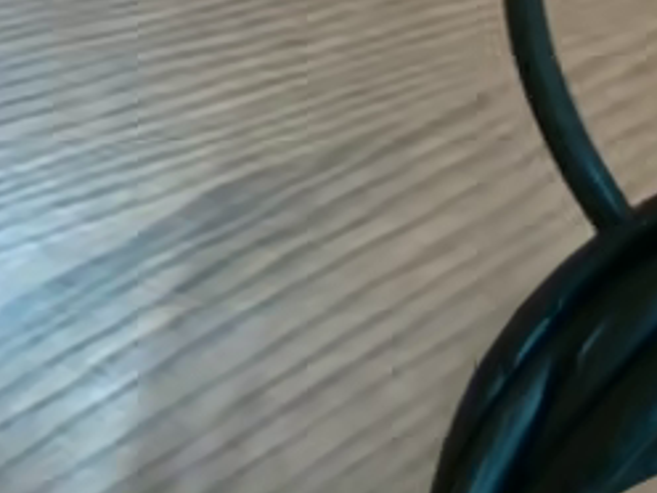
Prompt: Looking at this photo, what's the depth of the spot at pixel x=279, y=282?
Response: Around 0.269 m

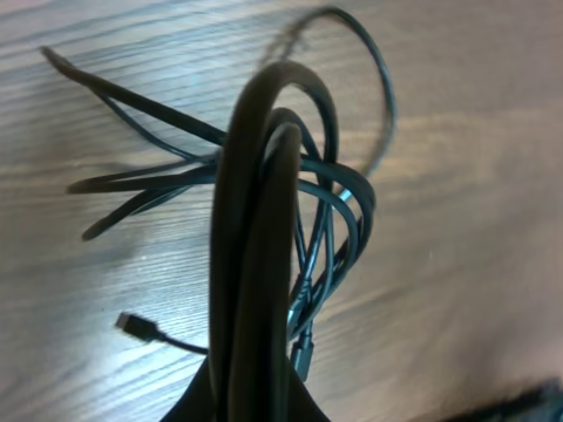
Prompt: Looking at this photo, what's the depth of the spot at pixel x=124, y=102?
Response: Around 0.267 m

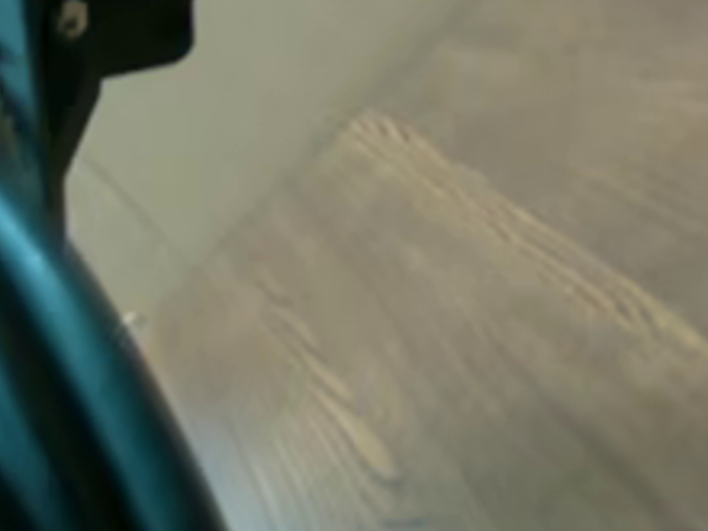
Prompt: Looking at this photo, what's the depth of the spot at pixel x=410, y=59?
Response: Around 0.986 m

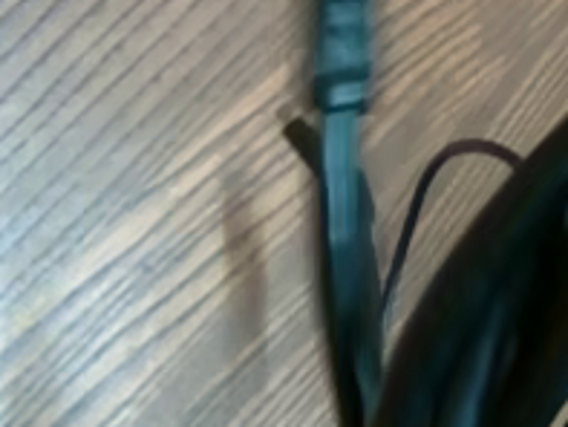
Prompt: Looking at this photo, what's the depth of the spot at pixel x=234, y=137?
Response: Around 0.391 m

